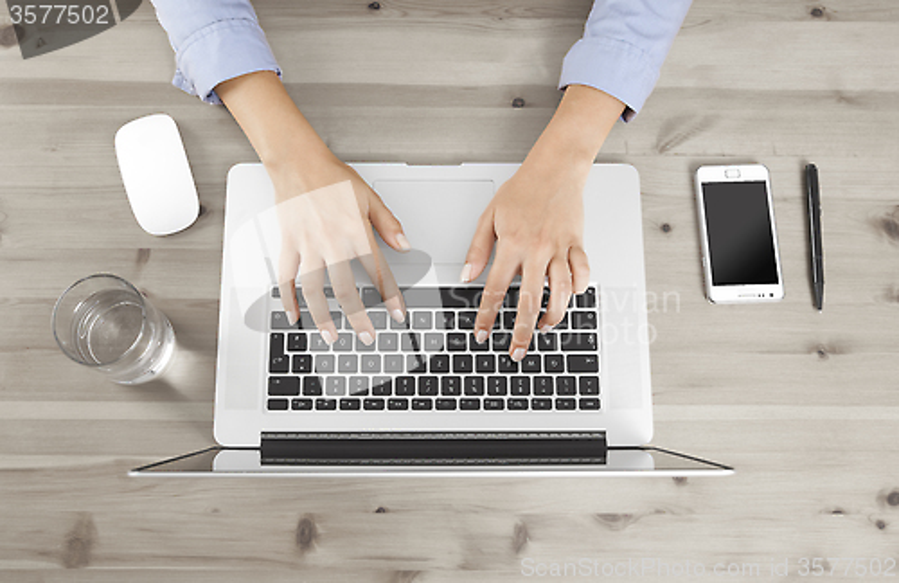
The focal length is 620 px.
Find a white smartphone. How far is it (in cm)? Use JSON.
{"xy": [738, 234], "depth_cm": 55.0}
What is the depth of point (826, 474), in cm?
52.0
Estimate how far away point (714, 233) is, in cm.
55.1
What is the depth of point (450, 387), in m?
0.510
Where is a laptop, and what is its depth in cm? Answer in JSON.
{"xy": [434, 348], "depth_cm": 51.7}
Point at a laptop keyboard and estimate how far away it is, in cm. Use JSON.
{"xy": [436, 358], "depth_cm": 51.5}
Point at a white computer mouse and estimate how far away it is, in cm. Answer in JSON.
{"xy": [157, 175], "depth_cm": 55.4}
